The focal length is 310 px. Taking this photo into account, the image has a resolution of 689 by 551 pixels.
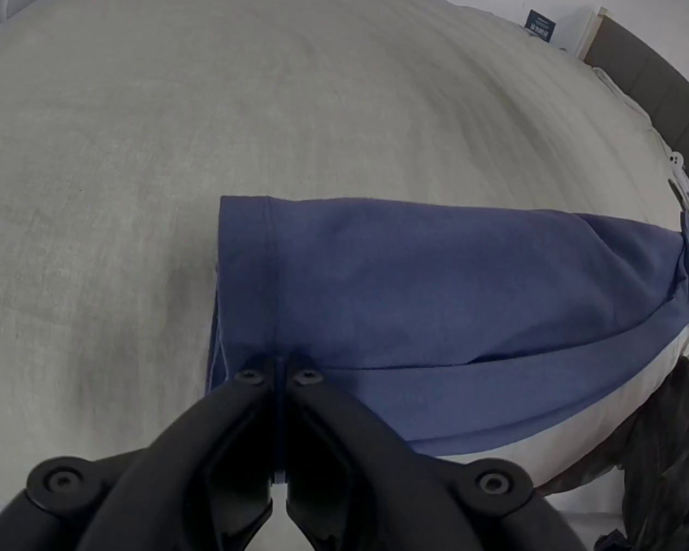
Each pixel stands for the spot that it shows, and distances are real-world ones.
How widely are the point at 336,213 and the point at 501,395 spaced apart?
12.1 cm

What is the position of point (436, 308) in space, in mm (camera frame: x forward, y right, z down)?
(139, 42, 16)

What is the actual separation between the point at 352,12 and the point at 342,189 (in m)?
0.389

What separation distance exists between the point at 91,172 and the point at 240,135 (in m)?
0.097

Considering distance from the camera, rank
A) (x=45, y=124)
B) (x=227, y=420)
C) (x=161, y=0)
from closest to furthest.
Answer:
(x=227, y=420)
(x=45, y=124)
(x=161, y=0)

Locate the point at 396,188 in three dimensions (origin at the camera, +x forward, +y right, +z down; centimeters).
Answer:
(18.6, 3.3, -5.3)

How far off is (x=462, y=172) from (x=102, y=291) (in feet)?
0.782

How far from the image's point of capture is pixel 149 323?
11.2 centimetres

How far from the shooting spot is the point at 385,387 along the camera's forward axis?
0.414 ft

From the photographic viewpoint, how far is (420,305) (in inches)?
5.42

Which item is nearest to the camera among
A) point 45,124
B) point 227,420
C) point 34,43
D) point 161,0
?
point 227,420

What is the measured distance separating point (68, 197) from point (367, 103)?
0.741 feet

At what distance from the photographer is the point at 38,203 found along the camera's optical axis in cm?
11.0

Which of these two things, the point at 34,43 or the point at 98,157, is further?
the point at 34,43

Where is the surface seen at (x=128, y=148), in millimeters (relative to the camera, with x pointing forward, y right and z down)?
(144, -130, -74)

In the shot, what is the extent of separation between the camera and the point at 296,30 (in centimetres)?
27.0

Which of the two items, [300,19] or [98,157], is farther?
[300,19]

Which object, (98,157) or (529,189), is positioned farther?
(529,189)

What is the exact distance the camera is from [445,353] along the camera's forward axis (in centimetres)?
13.7

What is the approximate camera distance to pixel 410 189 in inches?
7.42

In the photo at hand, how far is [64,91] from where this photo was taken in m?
0.148

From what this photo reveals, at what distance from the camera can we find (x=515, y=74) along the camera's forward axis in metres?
0.402

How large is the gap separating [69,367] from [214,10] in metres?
0.419
